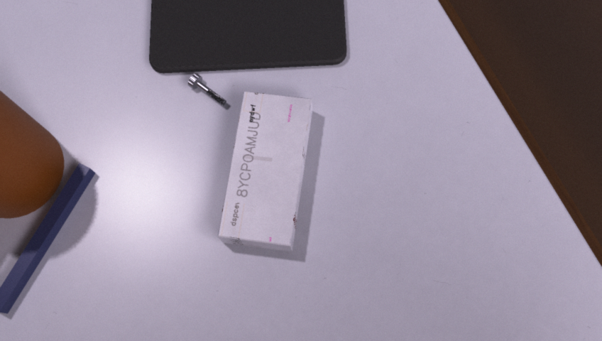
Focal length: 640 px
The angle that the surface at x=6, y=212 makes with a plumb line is 0°.
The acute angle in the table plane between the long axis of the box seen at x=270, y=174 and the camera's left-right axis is 82°.
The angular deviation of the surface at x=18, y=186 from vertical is 0°.
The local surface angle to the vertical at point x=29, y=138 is 0°.
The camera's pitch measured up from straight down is 17°.
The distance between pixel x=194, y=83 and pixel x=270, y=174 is 102 mm.
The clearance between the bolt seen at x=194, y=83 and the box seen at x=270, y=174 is 16 mm.
